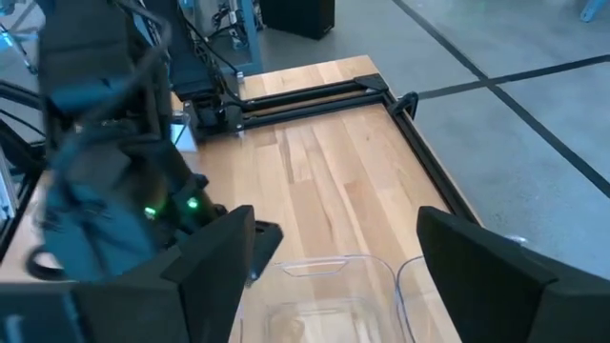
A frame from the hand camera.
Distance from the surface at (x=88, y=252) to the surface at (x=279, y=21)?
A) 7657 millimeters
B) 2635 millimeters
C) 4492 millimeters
B) 2635 millimeters
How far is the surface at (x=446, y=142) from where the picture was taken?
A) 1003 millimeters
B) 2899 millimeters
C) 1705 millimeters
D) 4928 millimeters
C) 1705 millimeters
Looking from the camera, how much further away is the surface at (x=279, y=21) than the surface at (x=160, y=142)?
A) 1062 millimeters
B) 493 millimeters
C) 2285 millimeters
C) 2285 millimeters
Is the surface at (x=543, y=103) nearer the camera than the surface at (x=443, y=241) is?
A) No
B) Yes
A) No
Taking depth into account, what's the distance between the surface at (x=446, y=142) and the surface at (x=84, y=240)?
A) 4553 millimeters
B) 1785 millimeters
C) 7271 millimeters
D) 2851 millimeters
B) 1785 millimeters
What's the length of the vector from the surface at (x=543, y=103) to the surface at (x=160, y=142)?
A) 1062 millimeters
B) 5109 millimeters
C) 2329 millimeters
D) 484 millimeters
C) 2329 millimeters
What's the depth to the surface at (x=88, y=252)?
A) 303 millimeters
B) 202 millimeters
B) 202 millimeters
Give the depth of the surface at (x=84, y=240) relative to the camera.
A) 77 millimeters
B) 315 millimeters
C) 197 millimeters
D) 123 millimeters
C) 197 millimeters
